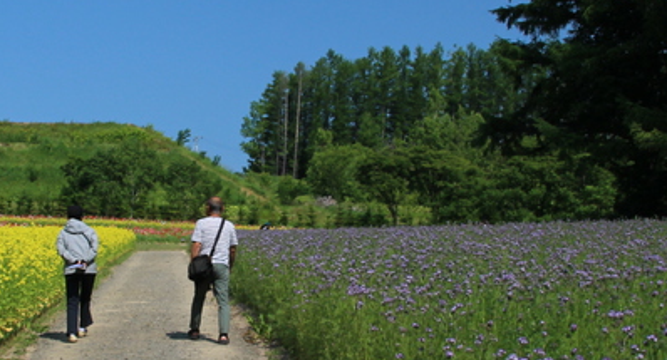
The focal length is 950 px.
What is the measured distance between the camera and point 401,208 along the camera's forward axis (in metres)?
57.8

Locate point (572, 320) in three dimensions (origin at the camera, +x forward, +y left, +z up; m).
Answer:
(7.64, -1.83, -1.10)

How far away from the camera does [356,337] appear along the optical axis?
8469 mm

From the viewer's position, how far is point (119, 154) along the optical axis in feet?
206

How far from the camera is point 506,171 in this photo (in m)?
47.6

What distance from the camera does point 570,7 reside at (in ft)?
127

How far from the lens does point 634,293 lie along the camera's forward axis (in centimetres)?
850

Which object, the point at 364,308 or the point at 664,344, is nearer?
the point at 664,344

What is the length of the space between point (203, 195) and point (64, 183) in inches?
498

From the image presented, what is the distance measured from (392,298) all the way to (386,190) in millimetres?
48192

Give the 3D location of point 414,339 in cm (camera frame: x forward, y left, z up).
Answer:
(756, -62, -126)

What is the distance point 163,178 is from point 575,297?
2314 inches

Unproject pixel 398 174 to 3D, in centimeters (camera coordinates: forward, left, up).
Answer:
(5851, -375, 25)

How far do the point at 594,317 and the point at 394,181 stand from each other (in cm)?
4962

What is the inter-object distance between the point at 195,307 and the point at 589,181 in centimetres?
2694

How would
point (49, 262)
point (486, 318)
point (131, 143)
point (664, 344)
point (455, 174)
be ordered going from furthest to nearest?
point (131, 143), point (455, 174), point (49, 262), point (486, 318), point (664, 344)

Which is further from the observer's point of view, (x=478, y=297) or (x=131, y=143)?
(x=131, y=143)

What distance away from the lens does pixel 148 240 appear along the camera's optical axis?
4754 cm

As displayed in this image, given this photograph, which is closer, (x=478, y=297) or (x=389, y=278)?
(x=478, y=297)

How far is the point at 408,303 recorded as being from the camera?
857 centimetres

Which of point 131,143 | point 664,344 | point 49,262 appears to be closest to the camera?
point 664,344

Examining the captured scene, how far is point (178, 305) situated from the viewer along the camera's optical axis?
17.2 meters

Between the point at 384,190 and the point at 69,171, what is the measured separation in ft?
73.0
